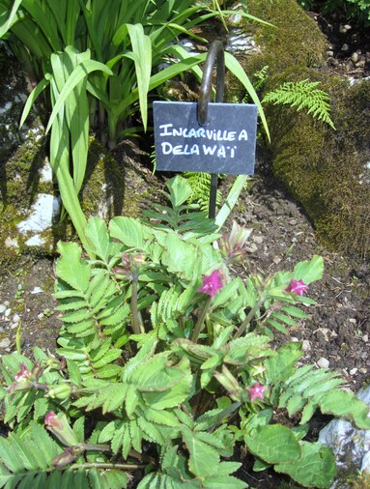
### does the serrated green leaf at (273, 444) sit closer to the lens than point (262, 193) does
Yes.

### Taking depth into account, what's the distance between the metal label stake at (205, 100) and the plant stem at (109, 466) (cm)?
Roughly 33.2 centimeters.

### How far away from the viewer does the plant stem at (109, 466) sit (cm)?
It's roughly 70.4 centimeters from the lens.

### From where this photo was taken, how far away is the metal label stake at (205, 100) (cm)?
Its depth is about 73.2 centimeters.

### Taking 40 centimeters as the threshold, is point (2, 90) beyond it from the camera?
Yes.

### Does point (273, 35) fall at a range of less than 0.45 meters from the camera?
No.

